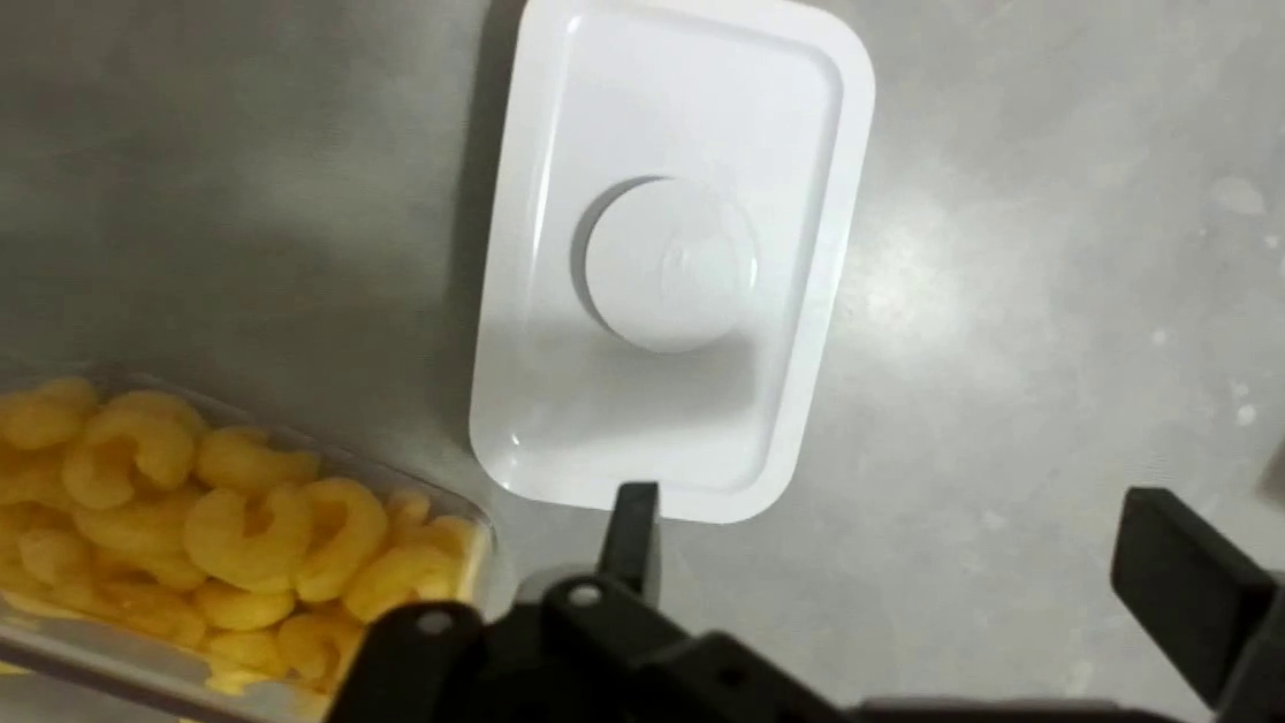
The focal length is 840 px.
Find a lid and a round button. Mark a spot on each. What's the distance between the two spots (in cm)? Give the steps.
Lid: pixel (693, 101), depth: about 24.8 cm
Round button: pixel (673, 251), depth: about 25.1 cm
Offset in the image plane: about 4.4 cm
Depth offset = 25.1 - 24.8 = 0.3 cm
Total distance = sqrt(offset in the image plane^2 + depth offset^2) = sqrt(4.4^2 + 0.3^2) = 4.4 cm
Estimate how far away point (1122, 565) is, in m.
0.159
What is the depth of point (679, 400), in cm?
27.0
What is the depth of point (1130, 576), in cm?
15.6
